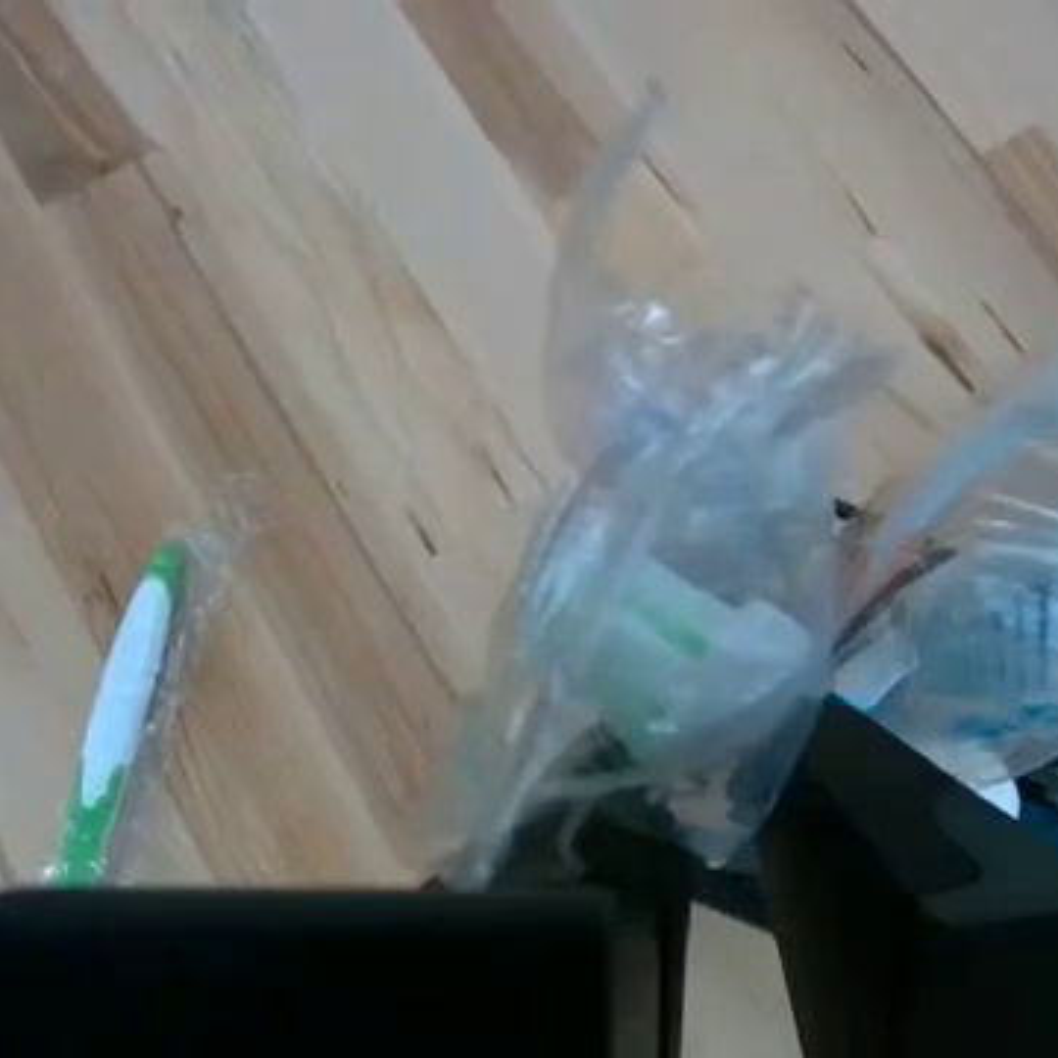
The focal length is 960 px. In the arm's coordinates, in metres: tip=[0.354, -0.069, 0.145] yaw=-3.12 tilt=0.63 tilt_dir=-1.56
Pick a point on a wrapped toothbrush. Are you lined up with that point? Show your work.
Wrapped toothbrush: at (677, 636)
Where the gripper would land if lowered vertically: (667, 753)
Gap right in the image ≈ -0.007 m
Gap up in the image ≈ 0.002 m
Image right, in the arm's axes = (cos(yaw), sin(yaw)) = (cos(-3.12), sin(-3.12)) = (-1.000, -0.022)
Image up, in the arm's axes = (-sin(yaw), cos(yaw)) = (0.022, -1.000)
Move = gap right × image right + gap up × image up = -0.007 × (-1.000, -0.022) + 0.002 × (0.022, -1.000) = (0.007, -0.002) m
New position = tip + move = (0.354, -0.069) + (0.007, -0.002) = (0.361, -0.071) m
Distance to move = √(0.007² + (-0.002)²) = 0.007 m
Lined up (within 0.02 m)? 0.007 < 0.02, so yes
